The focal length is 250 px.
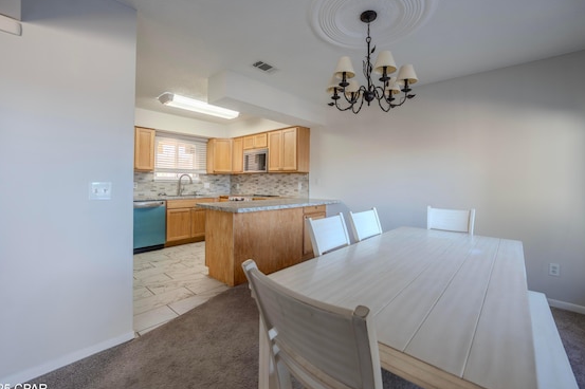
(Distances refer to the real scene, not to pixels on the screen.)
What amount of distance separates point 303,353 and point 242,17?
7.41 feet

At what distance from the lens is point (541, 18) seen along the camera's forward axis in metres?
1.68

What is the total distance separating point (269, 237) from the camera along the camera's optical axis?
123 inches

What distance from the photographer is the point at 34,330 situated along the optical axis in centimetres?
163

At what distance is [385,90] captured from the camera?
1.72 m

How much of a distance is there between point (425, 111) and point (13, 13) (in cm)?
358

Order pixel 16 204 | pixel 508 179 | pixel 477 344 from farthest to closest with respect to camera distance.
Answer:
pixel 508 179 → pixel 16 204 → pixel 477 344

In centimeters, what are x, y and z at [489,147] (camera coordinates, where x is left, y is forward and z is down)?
(-217, 253, -52)

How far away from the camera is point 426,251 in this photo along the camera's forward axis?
153 centimetres

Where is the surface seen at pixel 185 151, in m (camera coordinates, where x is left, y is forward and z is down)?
(2.27, 5.53, -0.95)

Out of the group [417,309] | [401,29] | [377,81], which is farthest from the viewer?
[377,81]

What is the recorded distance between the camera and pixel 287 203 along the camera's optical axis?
3425 millimetres

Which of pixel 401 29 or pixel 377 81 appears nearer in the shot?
pixel 401 29

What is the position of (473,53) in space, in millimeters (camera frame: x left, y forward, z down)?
(-1758, 2198, -1370)

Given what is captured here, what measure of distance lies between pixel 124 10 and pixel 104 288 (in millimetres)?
1991

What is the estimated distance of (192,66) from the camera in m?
2.78

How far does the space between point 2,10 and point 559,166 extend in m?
4.23

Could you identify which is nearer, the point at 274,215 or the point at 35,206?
the point at 35,206

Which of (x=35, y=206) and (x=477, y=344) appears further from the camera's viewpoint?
(x=35, y=206)

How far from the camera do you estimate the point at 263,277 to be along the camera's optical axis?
2.31ft

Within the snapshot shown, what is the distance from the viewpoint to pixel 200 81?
3217 mm

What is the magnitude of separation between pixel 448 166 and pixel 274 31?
2.40 meters

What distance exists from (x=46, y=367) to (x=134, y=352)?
44cm
